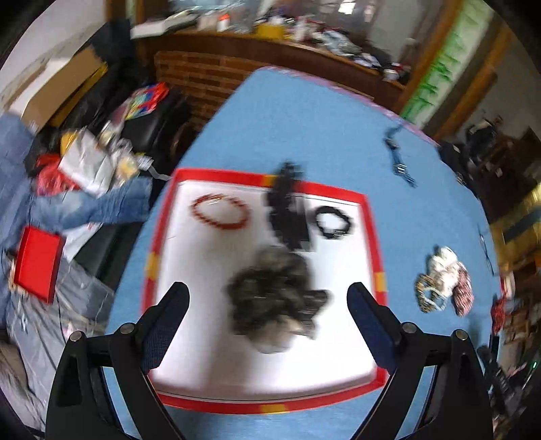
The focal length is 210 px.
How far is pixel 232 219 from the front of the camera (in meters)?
0.245

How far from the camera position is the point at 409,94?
55.3 centimetres

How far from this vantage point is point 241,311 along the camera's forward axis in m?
0.172

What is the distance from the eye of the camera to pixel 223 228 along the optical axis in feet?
0.782

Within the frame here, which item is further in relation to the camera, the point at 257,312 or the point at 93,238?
the point at 93,238

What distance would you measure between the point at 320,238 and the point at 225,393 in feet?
0.711

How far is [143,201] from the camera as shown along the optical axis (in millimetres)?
647

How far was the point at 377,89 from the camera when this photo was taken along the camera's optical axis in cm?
57.5

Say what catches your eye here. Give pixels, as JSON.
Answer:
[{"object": "tray", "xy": [338, 399]}]

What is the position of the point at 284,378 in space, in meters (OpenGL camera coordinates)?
(0.017, -0.163, -0.179)

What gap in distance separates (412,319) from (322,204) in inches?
8.91

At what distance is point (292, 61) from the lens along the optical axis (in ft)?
1.846

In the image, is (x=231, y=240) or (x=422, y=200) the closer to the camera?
(x=231, y=240)

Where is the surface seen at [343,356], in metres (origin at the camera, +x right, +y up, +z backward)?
(0.087, -0.153, -0.198)

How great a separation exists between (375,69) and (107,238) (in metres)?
1.101

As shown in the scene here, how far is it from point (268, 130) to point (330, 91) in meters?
0.310

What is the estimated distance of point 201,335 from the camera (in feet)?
0.601

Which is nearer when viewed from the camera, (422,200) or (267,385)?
(267,385)
